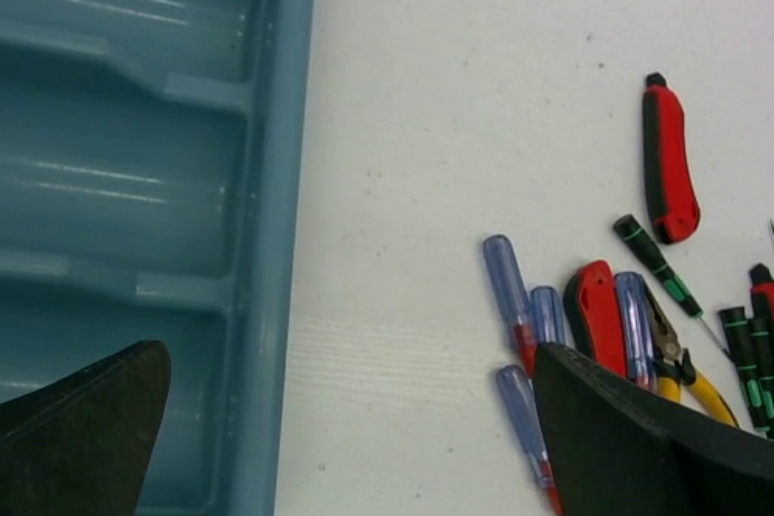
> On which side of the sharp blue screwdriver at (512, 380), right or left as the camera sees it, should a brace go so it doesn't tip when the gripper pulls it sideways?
Left
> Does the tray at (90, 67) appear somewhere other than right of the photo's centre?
Yes
